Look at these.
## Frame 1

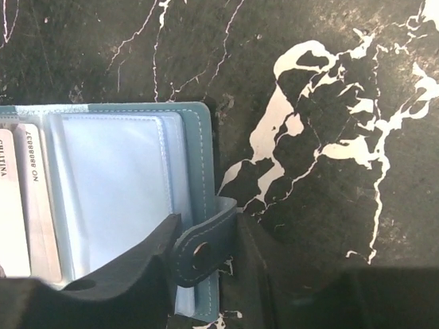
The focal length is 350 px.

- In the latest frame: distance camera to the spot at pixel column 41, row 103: 16.9 cm.
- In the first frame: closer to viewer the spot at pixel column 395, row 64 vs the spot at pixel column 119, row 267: The spot at pixel column 119, row 267.
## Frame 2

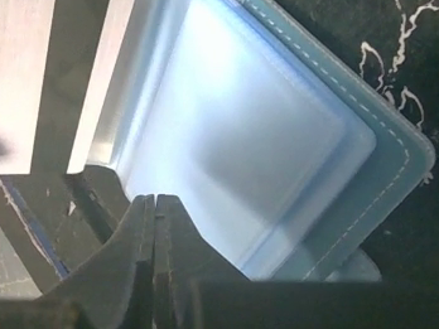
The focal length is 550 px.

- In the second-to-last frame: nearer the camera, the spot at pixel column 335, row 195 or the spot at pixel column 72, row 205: The spot at pixel column 335, row 195.
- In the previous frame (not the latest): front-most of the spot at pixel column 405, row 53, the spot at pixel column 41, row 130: The spot at pixel column 405, row 53.
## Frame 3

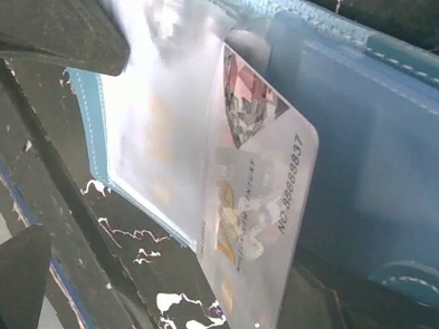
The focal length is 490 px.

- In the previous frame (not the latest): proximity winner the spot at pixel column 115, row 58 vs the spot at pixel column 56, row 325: The spot at pixel column 56, row 325.
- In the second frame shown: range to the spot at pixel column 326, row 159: 12.8 cm.
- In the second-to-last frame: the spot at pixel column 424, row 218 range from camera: 12.9 cm.
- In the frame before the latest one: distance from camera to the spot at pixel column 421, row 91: 11.6 cm.
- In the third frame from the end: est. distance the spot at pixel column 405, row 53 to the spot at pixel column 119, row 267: 11.5 cm.
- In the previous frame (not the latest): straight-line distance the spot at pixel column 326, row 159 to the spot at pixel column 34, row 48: 7.8 cm.
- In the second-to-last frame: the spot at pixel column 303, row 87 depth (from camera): 12.5 cm.
